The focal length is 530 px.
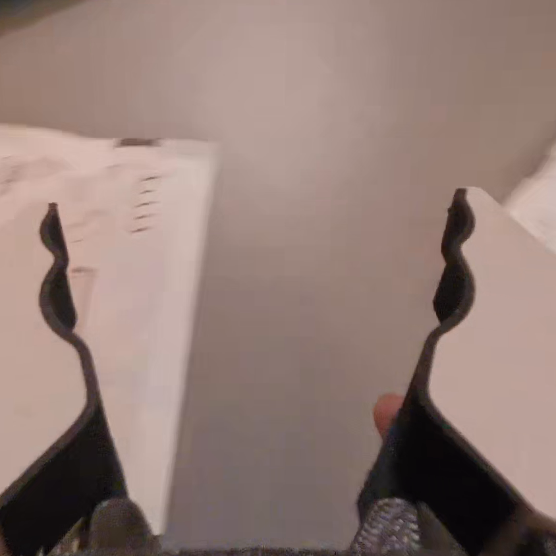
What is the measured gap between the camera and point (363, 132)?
22.7 centimetres

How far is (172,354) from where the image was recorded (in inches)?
7.43

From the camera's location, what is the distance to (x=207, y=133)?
0.735 ft

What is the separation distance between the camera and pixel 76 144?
8.42 inches

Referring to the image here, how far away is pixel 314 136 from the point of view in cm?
22.5

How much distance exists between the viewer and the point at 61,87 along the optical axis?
22.9 centimetres

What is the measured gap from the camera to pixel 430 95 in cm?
23.5

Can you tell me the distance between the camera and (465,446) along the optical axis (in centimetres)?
7.0

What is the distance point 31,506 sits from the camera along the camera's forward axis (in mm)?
67

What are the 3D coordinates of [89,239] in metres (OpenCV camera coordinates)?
(-0.070, -0.015, 0.193)
